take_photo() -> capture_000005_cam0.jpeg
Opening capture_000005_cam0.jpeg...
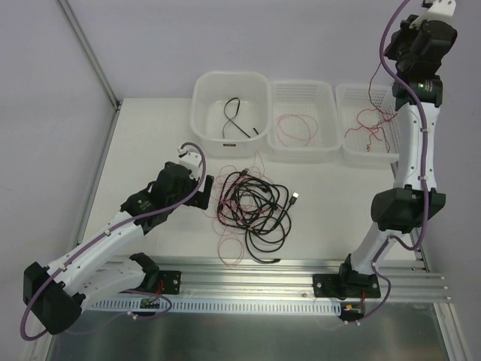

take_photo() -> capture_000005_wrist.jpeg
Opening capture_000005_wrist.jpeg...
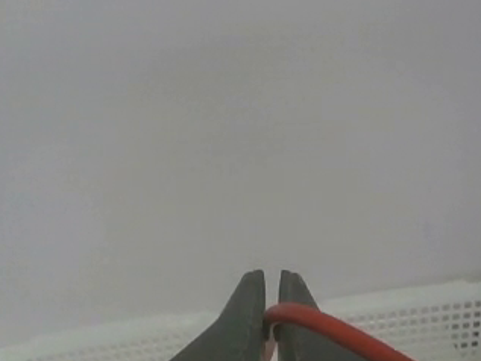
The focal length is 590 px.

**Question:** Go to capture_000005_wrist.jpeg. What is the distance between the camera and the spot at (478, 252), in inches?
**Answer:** 22

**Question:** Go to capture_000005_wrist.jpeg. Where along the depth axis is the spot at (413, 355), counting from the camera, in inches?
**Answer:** 23

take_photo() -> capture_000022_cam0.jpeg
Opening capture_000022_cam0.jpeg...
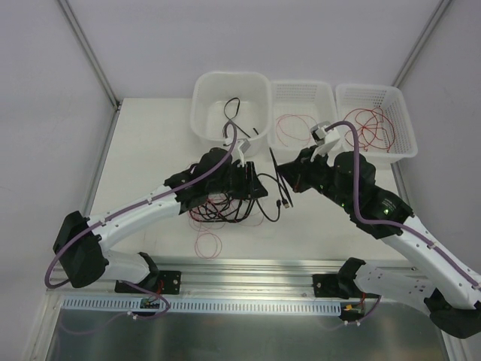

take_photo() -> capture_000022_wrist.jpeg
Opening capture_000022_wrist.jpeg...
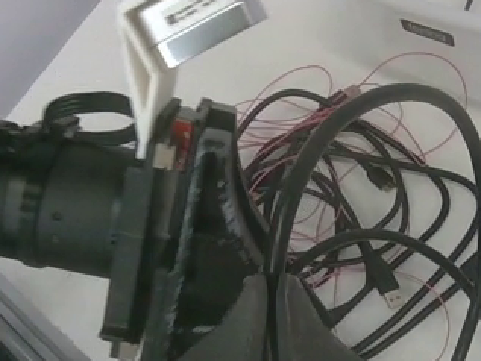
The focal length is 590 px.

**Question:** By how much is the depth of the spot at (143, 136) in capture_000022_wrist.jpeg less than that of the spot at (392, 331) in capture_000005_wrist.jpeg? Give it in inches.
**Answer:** 14

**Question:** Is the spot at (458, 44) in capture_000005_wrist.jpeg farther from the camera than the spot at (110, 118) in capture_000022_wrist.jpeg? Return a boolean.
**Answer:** false

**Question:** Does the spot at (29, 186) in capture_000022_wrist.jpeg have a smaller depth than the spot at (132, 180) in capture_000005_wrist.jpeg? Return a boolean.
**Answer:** true

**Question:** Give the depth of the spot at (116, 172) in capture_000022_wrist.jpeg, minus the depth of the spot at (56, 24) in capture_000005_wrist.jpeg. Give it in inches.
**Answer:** -5

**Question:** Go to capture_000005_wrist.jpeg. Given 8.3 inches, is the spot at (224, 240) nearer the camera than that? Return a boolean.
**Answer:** false

